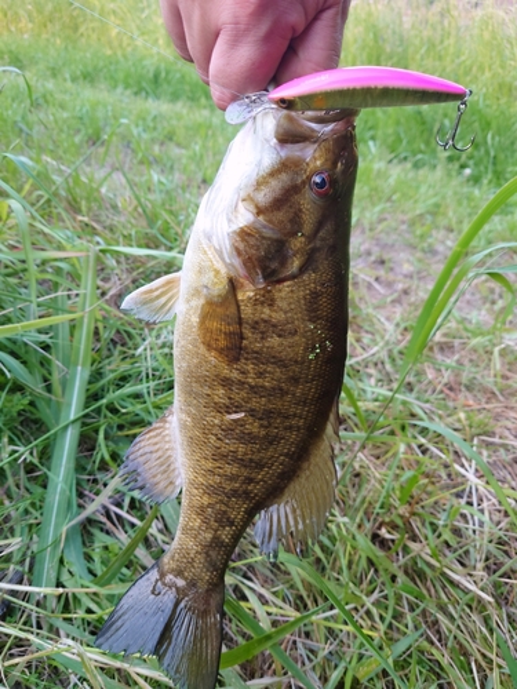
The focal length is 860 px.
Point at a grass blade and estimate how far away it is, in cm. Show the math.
Position in the image: (66, 437)
Edges: (44, 586), (94, 250)
Size in the image = √((94 - 44)² + (586 - 250)²) = 340 px
Physical size ≈ 26.2 cm
Depth = focal length · physical size / size in the image = 860 · 26.2 / 340 = 66.3 cm
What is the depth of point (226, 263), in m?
0.547
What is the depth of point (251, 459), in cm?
55.5
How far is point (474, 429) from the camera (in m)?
0.806
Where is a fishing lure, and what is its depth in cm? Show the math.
Position in the image: (359, 94)
Edges: (226, 110), (469, 94)
Size in the image = √((469 - 226)² + (110 - 94)²) = 244 px
Physical size ≈ 12.2 cm
Depth = focal length · physical size / size in the image = 860 · 12.2 / 244 = 43.0 cm
